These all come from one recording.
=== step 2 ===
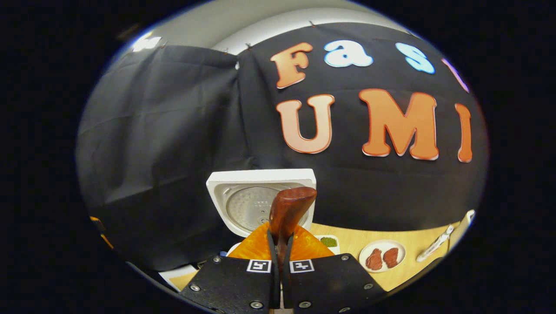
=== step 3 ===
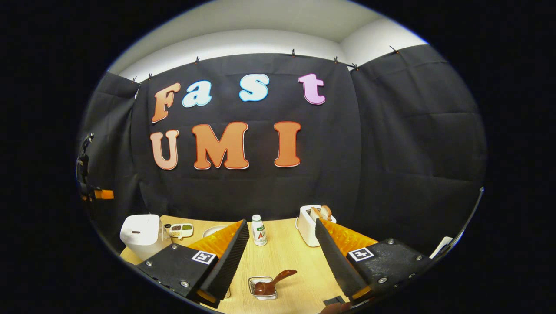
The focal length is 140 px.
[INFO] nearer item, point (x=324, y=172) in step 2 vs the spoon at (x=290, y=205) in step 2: spoon at (x=290, y=205) in step 2
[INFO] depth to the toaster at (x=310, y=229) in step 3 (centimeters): 49.8
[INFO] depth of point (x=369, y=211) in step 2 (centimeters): 52.0
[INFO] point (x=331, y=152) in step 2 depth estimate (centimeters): 60.4
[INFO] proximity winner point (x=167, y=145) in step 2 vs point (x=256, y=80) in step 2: point (x=167, y=145) in step 2
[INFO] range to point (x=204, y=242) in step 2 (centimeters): 53.1
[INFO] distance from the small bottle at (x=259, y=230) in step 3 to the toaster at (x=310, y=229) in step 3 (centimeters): 21.2
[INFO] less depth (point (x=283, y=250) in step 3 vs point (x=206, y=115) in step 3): point (x=283, y=250) in step 3
